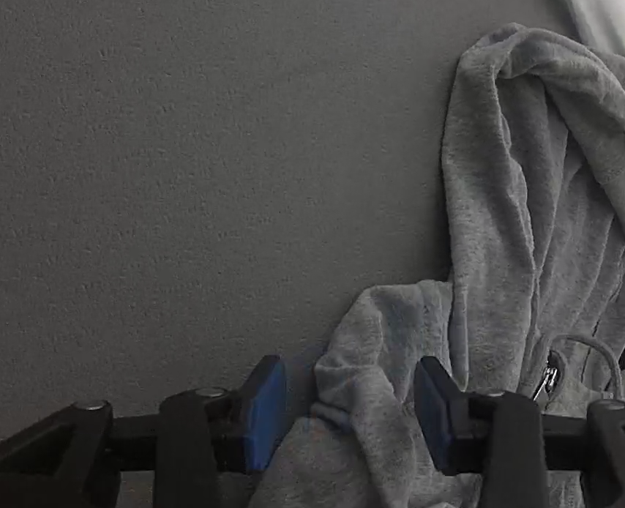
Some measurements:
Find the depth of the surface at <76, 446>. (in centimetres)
Its depth is about 8.0 centimetres.

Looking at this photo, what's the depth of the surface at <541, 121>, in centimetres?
Around 23.7 centimetres.

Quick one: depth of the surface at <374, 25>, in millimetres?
203 millimetres, roughly.

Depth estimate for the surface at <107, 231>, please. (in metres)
About 0.156 metres.

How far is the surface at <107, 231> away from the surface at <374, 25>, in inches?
Approximately 5.1 inches.

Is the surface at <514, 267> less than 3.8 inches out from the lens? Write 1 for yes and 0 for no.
0

